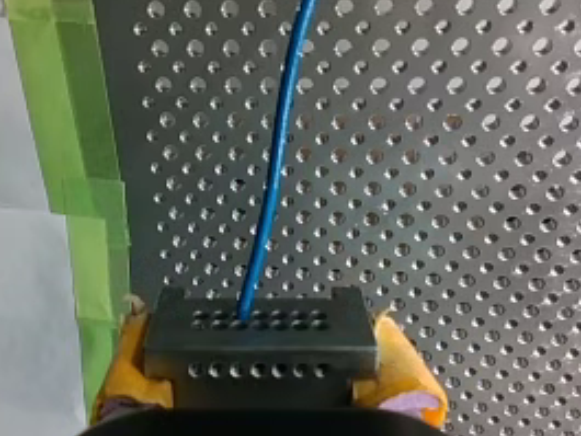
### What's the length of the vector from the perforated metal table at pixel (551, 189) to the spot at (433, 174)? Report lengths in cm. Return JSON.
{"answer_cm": 6.7}

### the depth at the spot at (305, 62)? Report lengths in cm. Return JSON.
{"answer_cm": 36.2}

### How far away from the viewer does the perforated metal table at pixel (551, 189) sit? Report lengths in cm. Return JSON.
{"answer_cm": 38.9}

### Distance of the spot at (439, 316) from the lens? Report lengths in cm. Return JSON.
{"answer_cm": 42.8}

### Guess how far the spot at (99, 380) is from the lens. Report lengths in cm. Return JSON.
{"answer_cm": 47.7}

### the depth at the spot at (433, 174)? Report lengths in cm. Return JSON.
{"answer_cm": 38.8}

